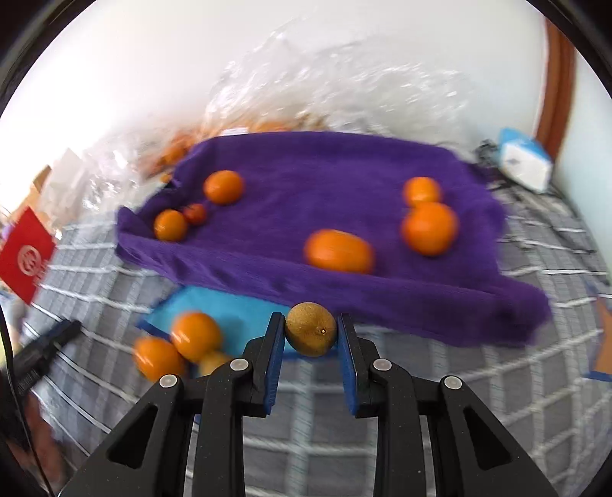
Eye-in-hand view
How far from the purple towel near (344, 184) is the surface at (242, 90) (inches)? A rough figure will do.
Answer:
It's about 10 in.
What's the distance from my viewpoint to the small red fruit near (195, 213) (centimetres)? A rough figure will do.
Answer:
Roughly 21 cm from the viewpoint.
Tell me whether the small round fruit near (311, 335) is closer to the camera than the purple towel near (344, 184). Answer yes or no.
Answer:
Yes.
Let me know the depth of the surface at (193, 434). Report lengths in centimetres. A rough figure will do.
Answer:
Roughly 10 cm.
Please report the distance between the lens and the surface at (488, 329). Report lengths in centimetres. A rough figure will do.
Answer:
I'd say 12 cm.
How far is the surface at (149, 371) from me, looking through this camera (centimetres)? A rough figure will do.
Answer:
Maybe 11 cm.
